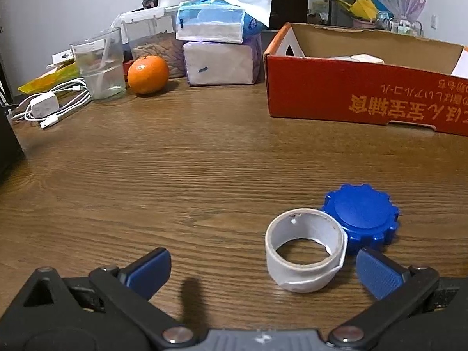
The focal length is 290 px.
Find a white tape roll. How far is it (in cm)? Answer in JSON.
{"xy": [301, 223], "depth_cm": 17.2}
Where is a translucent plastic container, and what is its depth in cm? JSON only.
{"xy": [149, 29], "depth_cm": 38.9}
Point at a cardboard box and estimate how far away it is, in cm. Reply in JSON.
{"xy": [425, 84], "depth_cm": 25.1}
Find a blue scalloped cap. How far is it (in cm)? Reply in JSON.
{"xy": [364, 211], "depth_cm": 17.6}
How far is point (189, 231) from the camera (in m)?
0.193
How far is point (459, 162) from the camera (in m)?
0.241
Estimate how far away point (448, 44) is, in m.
0.393
